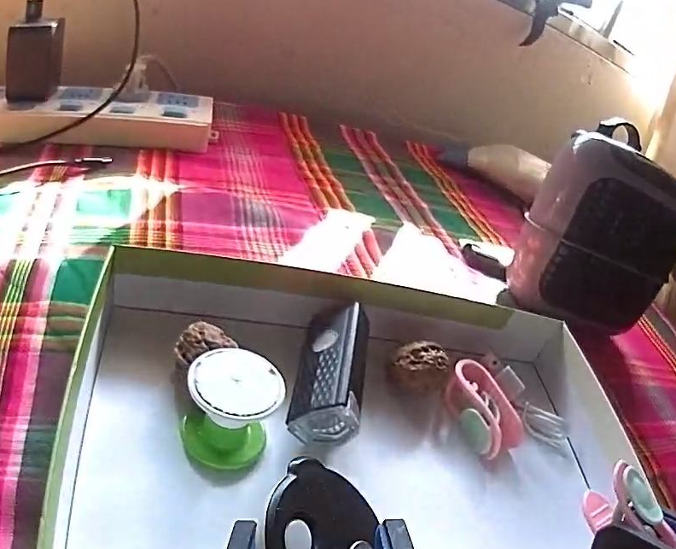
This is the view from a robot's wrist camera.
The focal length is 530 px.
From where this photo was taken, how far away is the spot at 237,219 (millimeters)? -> 326 mm
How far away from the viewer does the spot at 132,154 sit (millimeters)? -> 366 mm
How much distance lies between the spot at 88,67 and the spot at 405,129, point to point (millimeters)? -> 353 mm
